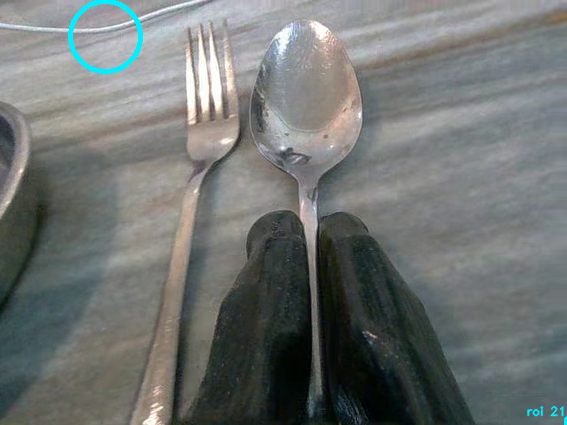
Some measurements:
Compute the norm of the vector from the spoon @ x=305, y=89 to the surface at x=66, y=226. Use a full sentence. The surface at x=66, y=226 lies at a distance from the spoon @ x=305, y=89 of about 0.092 metres.
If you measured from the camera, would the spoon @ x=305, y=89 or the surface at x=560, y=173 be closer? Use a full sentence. The nearer to the camera, of the spoon @ x=305, y=89 and the surface at x=560, y=173, is the surface at x=560, y=173.
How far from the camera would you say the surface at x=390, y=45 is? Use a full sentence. Relative to the camera, the surface at x=390, y=45 sits at a depth of 0.147 metres.
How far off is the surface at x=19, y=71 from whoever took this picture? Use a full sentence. In this image, the depth of the surface at x=19, y=71 is roughly 0.201 metres.
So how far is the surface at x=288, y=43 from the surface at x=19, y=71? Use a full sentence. The Euclidean distance from the surface at x=288, y=43 to the surface at x=19, y=71 measures 0.170 metres.
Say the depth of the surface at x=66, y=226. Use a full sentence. The camera depth at the surface at x=66, y=226 is 0.119 metres.
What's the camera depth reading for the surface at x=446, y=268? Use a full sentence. From the lens, the surface at x=446, y=268 is about 0.087 metres away.
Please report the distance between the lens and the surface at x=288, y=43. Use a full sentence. From the lens, the surface at x=288, y=43 is about 0.121 metres away.
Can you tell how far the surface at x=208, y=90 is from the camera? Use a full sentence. Along the camera's viewing axis, the surface at x=208, y=90 is 0.150 metres out.
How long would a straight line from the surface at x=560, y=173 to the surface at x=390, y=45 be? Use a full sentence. The real-world distance between the surface at x=560, y=173 and the surface at x=390, y=45 is approximately 0.082 metres.
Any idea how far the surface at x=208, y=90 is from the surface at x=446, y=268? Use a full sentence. The straight-line distance between the surface at x=208, y=90 and the surface at x=446, y=268 is 0.114 metres.
